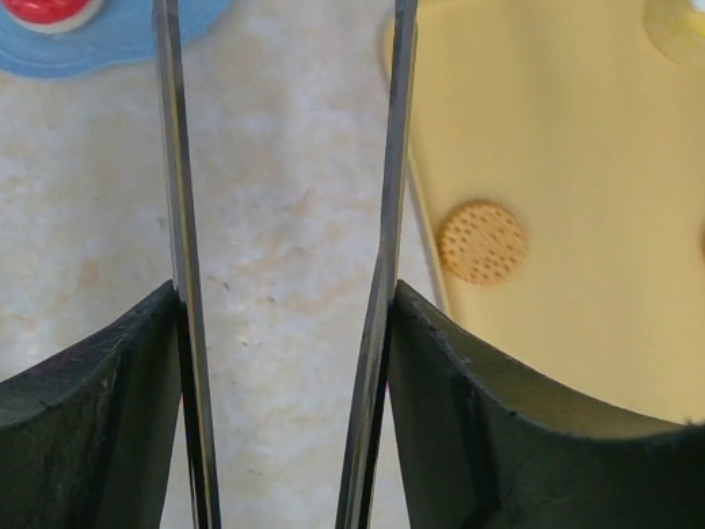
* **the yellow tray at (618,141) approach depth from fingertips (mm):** 170
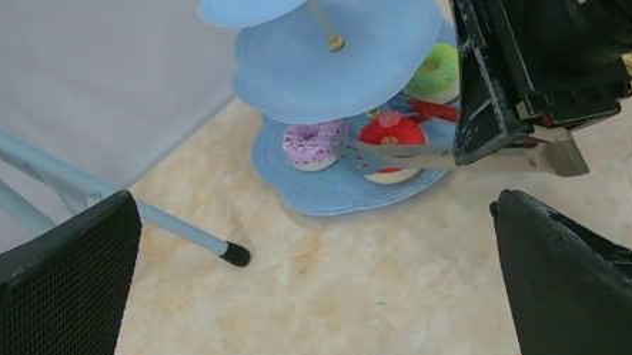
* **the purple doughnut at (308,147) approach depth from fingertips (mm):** 286
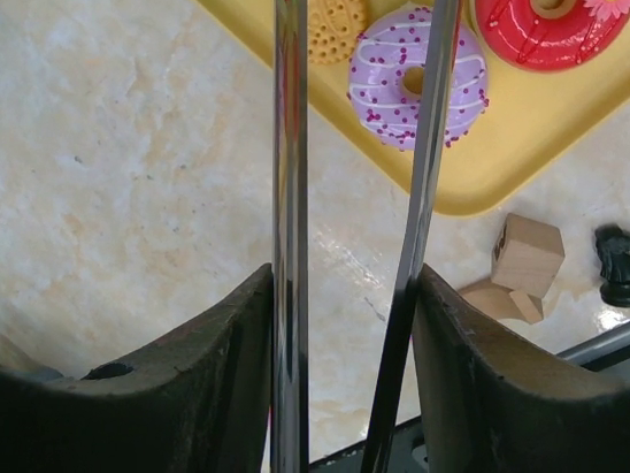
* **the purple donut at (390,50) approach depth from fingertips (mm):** 117
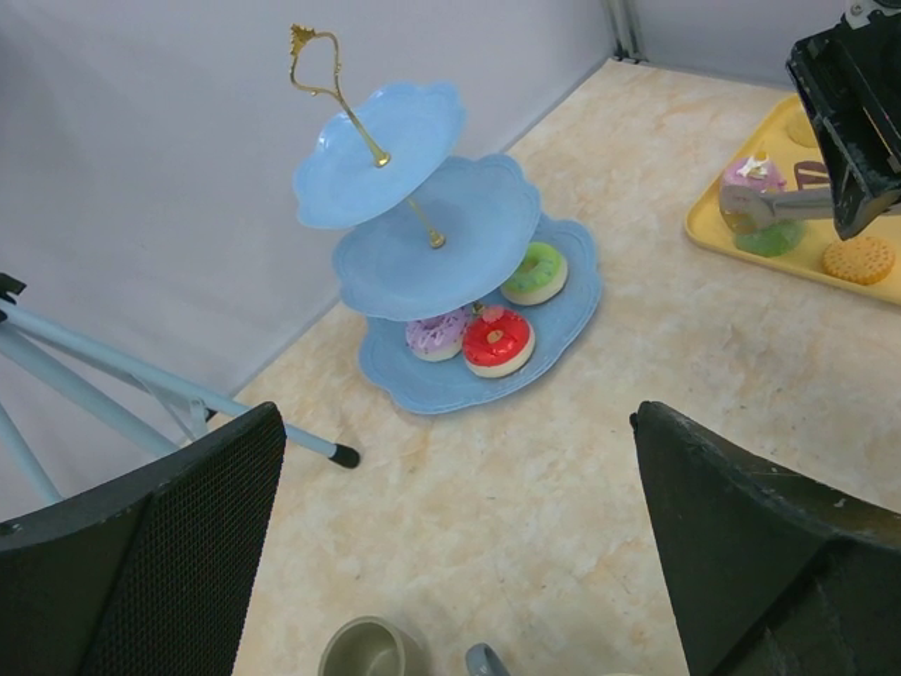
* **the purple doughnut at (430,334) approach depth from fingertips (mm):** 304
